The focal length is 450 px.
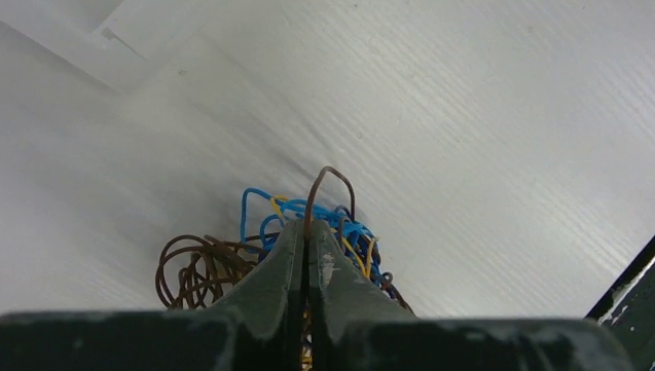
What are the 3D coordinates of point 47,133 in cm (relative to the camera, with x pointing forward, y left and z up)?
(18.5, 12.0, 2.2)

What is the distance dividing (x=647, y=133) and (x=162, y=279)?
27.3 cm

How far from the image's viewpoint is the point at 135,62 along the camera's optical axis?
154 millimetres

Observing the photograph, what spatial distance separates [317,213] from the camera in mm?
218

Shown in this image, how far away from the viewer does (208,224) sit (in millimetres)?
210

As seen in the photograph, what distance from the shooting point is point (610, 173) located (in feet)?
0.835

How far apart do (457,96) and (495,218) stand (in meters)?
0.071

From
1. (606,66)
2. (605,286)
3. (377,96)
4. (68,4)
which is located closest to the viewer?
(68,4)

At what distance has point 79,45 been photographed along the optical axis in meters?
0.136

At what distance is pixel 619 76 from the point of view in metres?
0.241

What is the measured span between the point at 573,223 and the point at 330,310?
0.751ft

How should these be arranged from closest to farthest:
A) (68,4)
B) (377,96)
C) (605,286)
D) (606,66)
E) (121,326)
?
1. (121,326)
2. (68,4)
3. (377,96)
4. (606,66)
5. (605,286)

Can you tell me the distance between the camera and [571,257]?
0.263 m

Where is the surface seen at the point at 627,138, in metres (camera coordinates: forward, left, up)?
(0.252, -0.168, 0.027)

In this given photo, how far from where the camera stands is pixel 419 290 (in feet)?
0.803

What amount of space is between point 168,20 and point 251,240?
107 millimetres

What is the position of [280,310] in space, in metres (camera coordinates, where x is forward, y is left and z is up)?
(0.076, 0.008, -0.021)

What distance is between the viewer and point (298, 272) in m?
0.097

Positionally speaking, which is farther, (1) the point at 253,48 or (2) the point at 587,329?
(1) the point at 253,48

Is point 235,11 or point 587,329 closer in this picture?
point 587,329

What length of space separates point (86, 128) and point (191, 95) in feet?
0.155

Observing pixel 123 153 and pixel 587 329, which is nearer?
pixel 587 329

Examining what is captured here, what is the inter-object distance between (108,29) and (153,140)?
0.063 m
